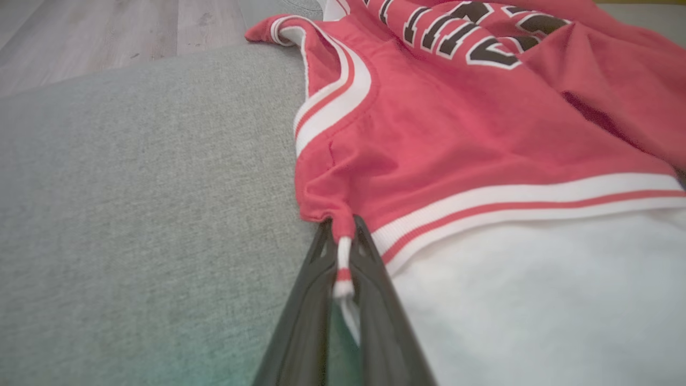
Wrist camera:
### Does the point at (351, 96) appear closer to the camera than the point at (611, 251) in this picture?
No.

### Please report the distance between the lens and the point at (312, 298).
Close to 6.8 cm.

### The point at (269, 329) is how far from the point at (312, 298)?
I get 2.9 cm.

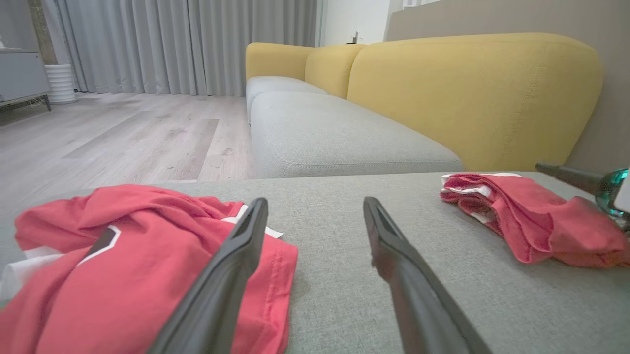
### Does the point at (496, 240) appear closer to the camera than the point at (369, 84) in this picture?
Yes.

### Please report the distance between the lens and the point at (496, 97).
Close to 63.2 cm.

### The point at (369, 84) is how far from the point at (154, 306)?
I get 136.5 cm.

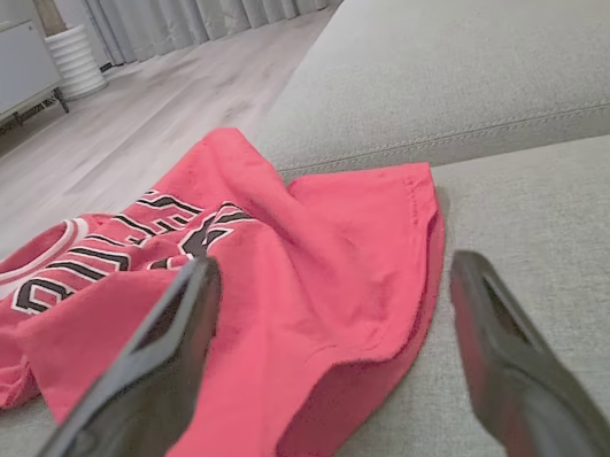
### Does the point at (132, 276) appear closer to the camera than the point at (234, 176) in this picture?
Yes.

### Please report the distance between the lens and the point at (92, 6).
Close to 372.1 cm.

### The point at (234, 176) is how far from the point at (92, 6)?
I get 383.0 cm.

